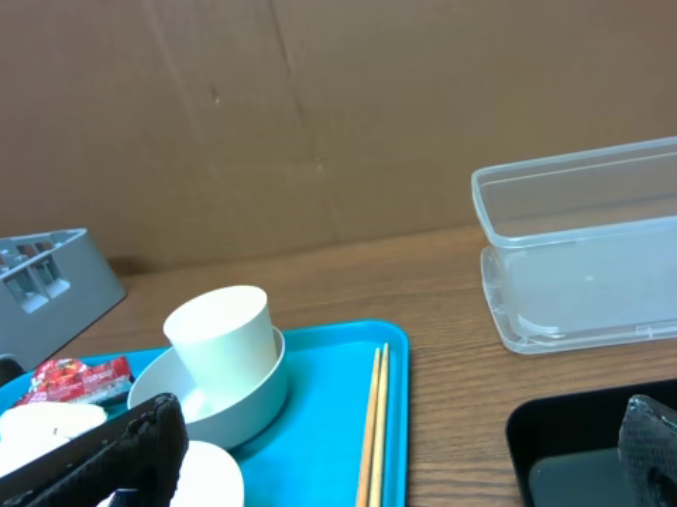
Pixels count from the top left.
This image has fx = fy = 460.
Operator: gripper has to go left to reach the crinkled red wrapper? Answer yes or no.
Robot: yes
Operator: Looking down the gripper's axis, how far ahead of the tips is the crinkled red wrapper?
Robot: about 0.249 m
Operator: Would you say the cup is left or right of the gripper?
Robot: left
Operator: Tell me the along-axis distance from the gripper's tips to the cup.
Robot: about 0.214 m
